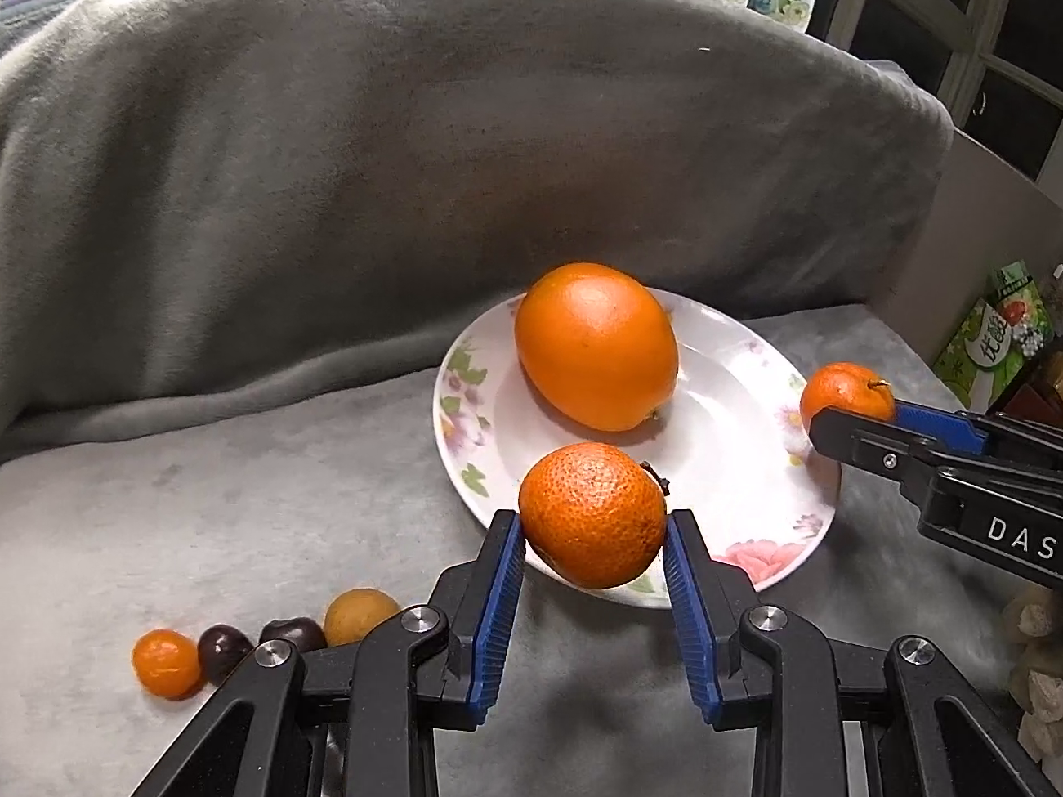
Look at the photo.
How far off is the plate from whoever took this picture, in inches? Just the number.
9.1
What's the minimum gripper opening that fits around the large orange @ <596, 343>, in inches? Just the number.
2.5
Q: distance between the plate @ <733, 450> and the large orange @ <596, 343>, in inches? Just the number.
3.5
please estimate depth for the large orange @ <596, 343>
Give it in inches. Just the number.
7.6
